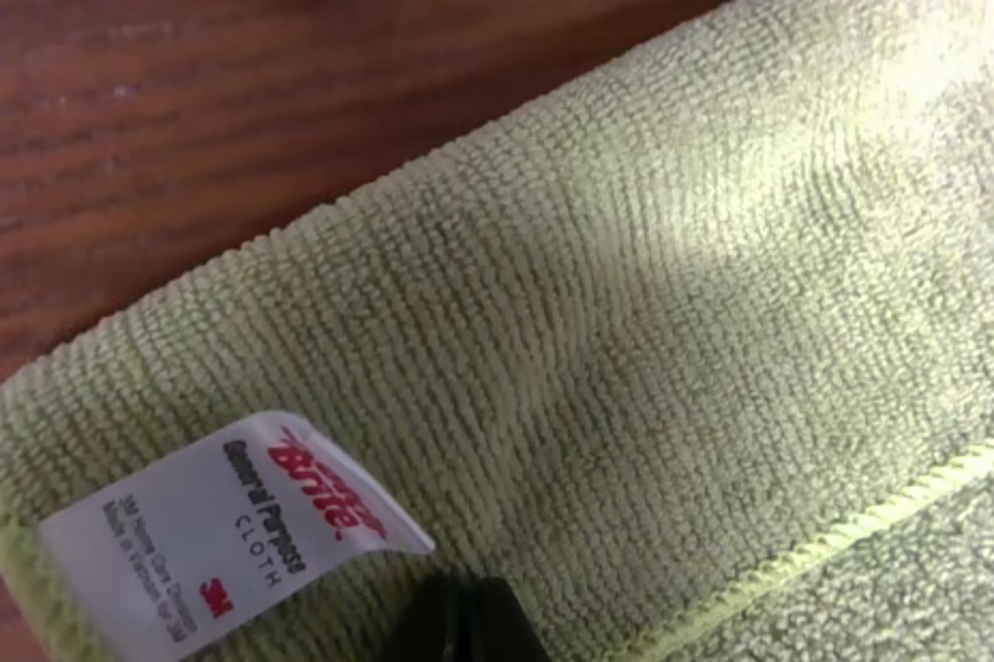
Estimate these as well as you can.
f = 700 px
<question>Actual length of the small white tag at (204, 536), please. (in cm) A rough figure will do.</question>
<answer>About 4 centimetres, I think.</answer>
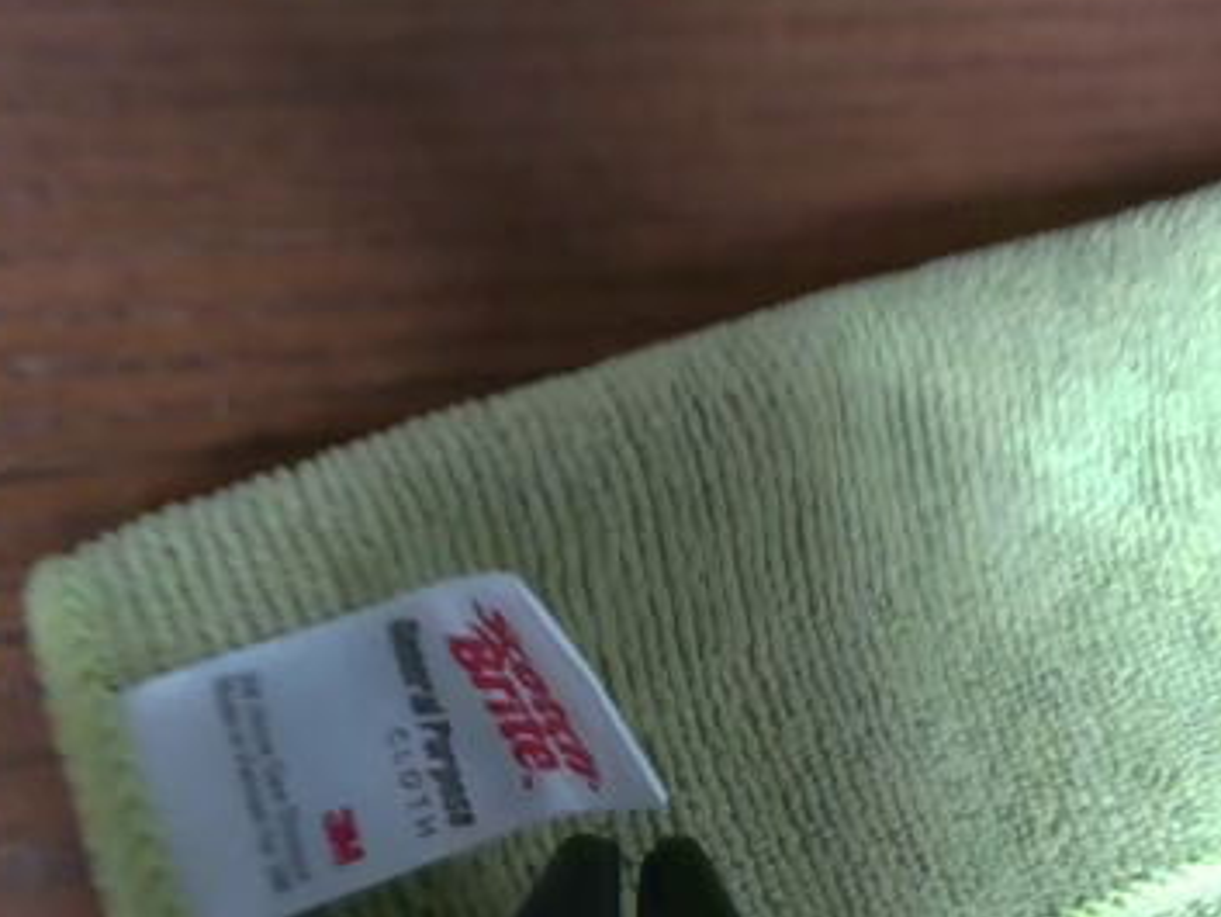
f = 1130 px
<question>Actual length of the white tag at (402, 731), please. (in cm) A rough figure will do.</question>
<answer>About 4 centimetres, I think.</answer>
